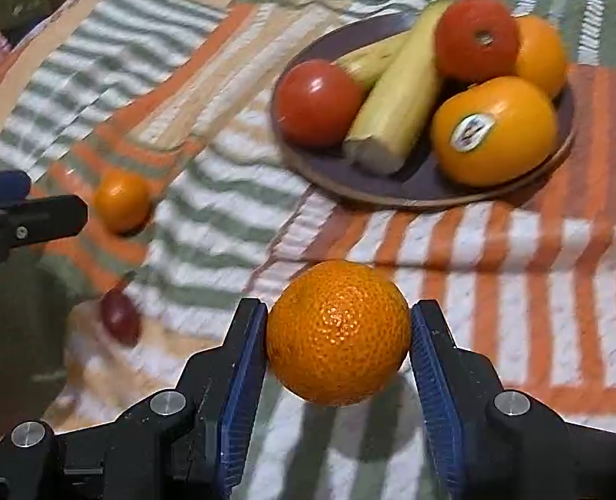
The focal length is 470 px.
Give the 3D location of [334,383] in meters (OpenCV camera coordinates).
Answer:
(0.006, 0.031, 0.107)

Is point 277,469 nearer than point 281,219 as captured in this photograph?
Yes

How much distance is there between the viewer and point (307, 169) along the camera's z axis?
0.827 feet

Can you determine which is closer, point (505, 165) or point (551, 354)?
point (551, 354)

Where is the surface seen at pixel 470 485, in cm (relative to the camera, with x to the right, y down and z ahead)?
(2.5, 3.8, 6.6)

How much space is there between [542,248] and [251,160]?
171 millimetres

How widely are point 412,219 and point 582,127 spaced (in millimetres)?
131

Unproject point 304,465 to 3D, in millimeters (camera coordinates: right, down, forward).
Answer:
(-2, 82, 165)

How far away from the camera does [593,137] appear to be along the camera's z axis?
0.779ft

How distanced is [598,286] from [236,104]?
24.4 cm

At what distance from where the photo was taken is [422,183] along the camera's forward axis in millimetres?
243

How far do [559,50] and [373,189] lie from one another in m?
0.140

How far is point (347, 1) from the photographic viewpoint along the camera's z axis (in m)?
0.382

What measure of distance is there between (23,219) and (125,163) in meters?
0.153

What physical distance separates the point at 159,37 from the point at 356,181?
0.254 m

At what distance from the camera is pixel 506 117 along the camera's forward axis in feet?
0.621

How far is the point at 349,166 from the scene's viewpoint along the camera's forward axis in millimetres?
261

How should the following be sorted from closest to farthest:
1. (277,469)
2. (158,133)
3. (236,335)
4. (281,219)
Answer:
(236,335) < (277,469) < (281,219) < (158,133)

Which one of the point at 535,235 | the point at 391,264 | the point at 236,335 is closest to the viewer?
the point at 236,335

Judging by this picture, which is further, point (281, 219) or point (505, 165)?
point (281, 219)

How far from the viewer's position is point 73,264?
241mm

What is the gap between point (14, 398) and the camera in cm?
19.3

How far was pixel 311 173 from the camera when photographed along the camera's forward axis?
25.0cm
